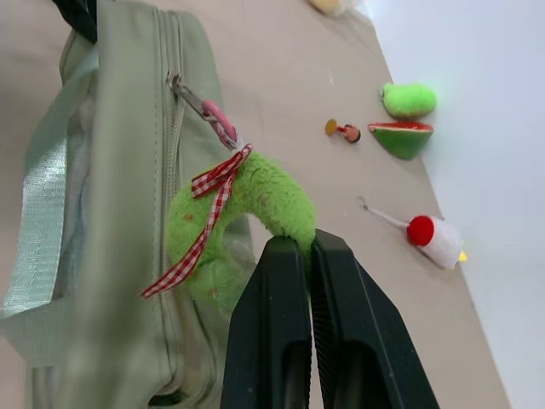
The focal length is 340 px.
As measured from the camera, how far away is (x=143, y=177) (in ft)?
0.42

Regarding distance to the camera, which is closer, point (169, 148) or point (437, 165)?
point (169, 148)

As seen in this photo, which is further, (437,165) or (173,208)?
(437,165)

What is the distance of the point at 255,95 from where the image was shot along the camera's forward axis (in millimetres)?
462

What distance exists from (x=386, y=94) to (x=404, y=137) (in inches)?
5.55

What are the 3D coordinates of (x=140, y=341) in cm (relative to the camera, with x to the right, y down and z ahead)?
(-3.9, 4.1, 10.3)

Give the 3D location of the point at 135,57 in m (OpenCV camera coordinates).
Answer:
(-0.056, -0.064, 0.144)

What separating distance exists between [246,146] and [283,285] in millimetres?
49

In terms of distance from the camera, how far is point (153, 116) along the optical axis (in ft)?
0.45

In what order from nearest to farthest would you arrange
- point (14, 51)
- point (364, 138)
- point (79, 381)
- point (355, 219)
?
point (79, 381) < point (14, 51) < point (355, 219) < point (364, 138)

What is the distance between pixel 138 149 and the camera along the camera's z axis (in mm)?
131

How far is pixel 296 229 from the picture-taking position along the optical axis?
8.7 centimetres

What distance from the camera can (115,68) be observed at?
5.36 inches

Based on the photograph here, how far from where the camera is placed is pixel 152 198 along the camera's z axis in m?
0.13

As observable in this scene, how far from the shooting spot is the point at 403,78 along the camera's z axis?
0.74 metres

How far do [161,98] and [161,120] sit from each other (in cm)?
1.2

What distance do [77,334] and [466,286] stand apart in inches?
24.29
